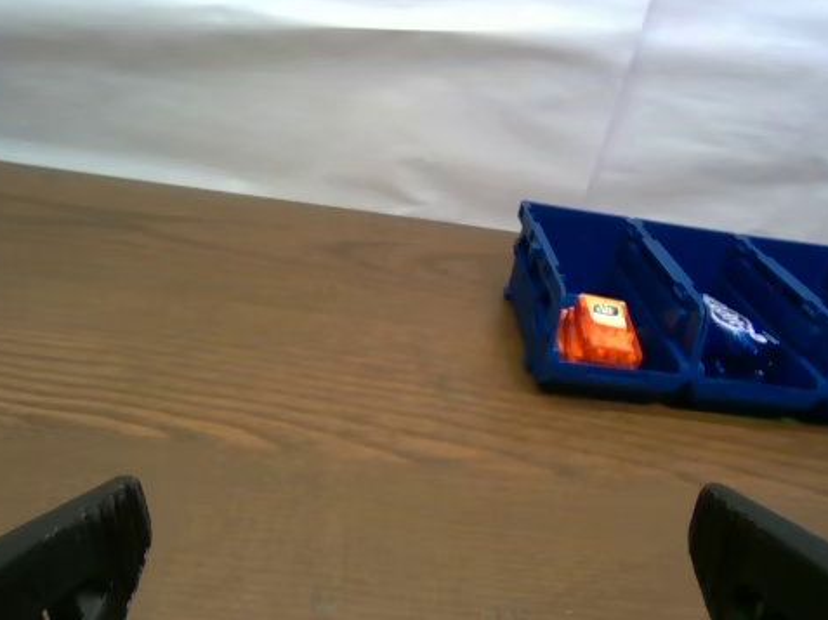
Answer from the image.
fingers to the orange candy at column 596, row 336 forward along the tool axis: 27.4 cm
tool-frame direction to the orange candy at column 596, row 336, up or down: down
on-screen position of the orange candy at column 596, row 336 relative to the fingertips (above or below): above
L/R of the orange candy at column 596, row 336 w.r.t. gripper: right
